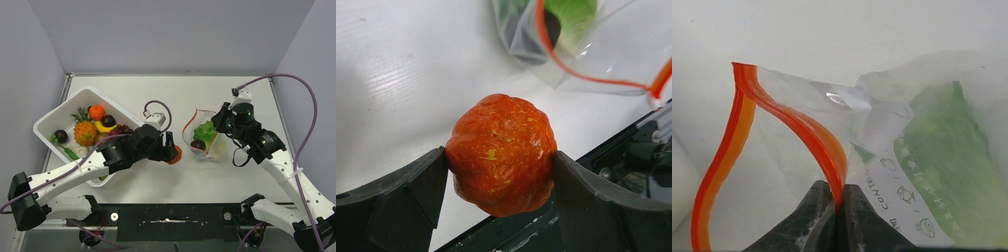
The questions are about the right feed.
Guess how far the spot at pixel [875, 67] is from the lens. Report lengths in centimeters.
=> approx. 42.2cm
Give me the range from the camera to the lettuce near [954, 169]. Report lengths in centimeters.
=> approx. 36.4cm
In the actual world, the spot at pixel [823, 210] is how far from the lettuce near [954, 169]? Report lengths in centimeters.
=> approx. 27.9cm
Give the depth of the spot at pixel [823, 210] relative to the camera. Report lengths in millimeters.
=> approx. 112mm
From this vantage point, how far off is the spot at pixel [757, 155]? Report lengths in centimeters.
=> approx. 44.7cm
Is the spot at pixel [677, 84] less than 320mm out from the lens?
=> no
